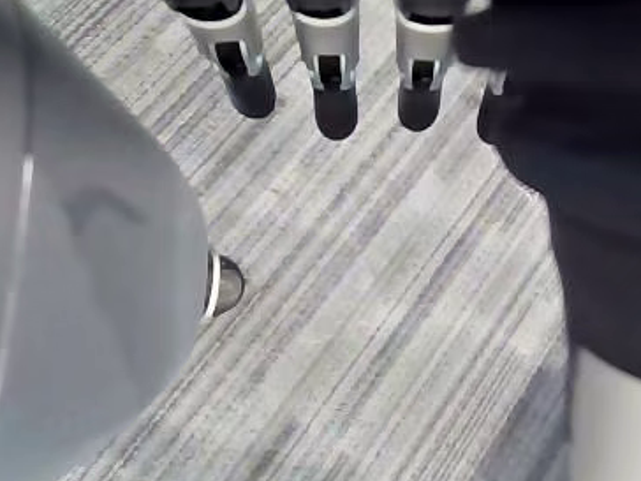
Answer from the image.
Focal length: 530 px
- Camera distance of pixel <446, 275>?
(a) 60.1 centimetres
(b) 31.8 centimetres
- a
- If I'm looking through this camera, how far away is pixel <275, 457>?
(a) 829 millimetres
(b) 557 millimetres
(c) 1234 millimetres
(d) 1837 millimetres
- b
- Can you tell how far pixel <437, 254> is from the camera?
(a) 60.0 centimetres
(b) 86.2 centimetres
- a
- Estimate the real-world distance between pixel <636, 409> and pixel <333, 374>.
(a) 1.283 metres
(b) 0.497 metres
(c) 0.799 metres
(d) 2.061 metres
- b
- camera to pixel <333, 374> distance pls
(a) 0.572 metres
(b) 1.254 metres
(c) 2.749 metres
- a
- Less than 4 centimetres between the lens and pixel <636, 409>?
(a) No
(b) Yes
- a
